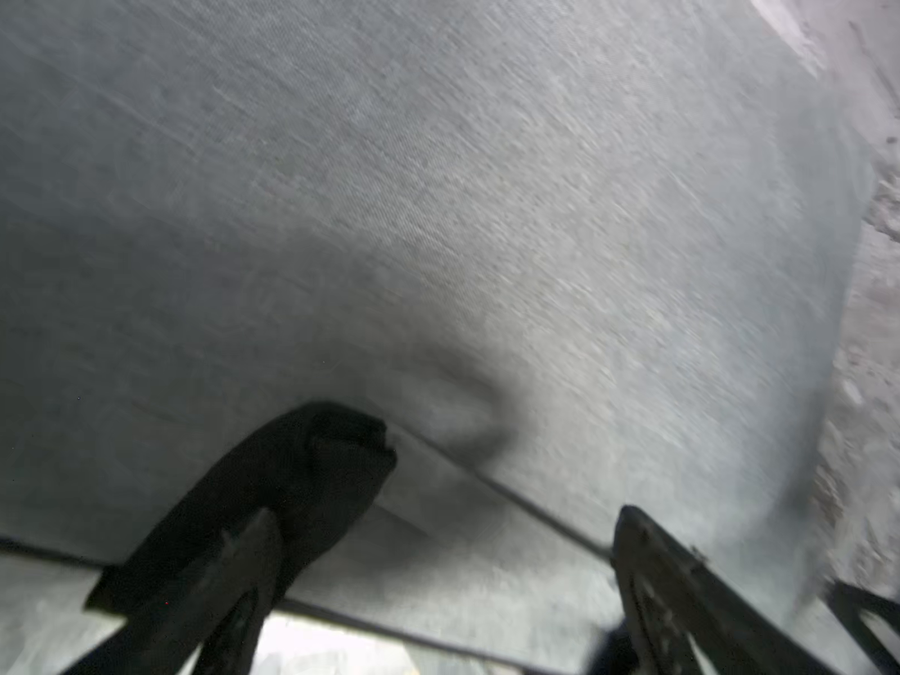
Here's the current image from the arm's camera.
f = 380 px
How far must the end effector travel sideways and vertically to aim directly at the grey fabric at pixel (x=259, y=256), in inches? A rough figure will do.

2 in left, 2 in up

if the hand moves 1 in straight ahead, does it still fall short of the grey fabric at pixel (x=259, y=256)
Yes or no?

yes

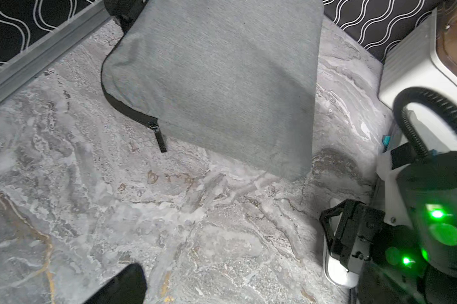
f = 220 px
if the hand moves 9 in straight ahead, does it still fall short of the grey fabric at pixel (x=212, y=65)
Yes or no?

yes

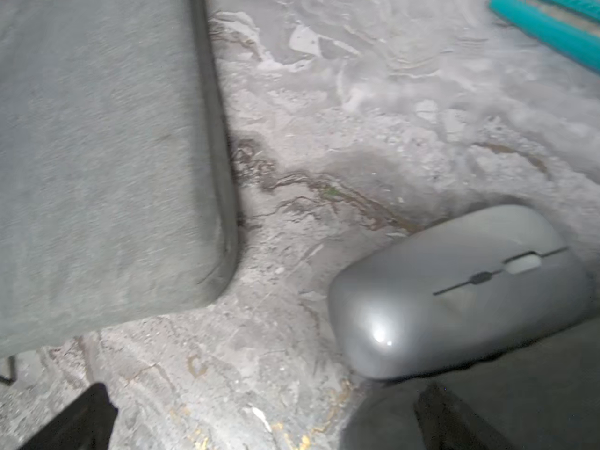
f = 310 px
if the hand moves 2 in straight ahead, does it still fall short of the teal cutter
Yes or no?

yes

